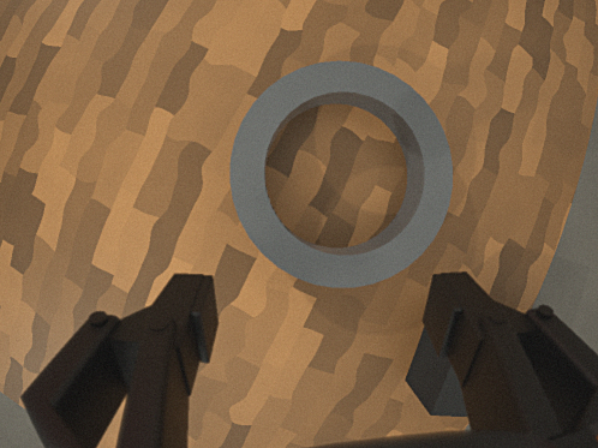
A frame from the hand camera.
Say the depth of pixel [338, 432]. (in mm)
204 mm
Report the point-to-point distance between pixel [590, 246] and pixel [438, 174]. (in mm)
150 mm
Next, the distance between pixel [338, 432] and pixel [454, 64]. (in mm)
232 mm
